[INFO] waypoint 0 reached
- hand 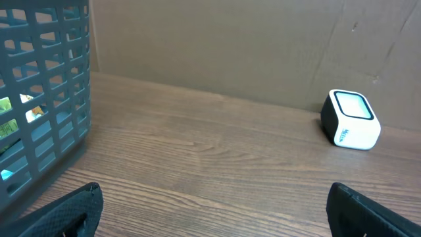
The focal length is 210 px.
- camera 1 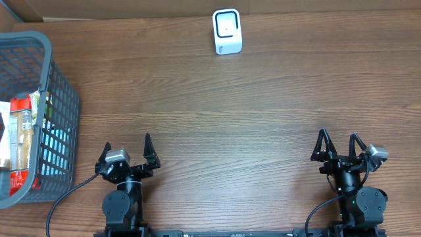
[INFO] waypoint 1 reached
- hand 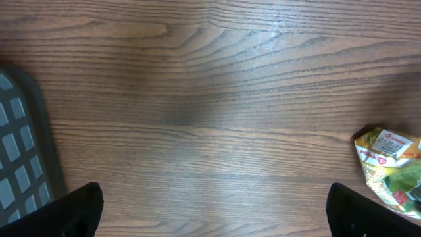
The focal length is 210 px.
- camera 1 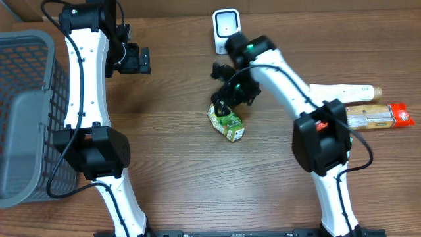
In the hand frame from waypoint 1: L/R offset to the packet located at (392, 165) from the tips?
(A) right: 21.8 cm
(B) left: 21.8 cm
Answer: A
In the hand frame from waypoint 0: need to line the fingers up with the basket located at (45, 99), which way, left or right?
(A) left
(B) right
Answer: A
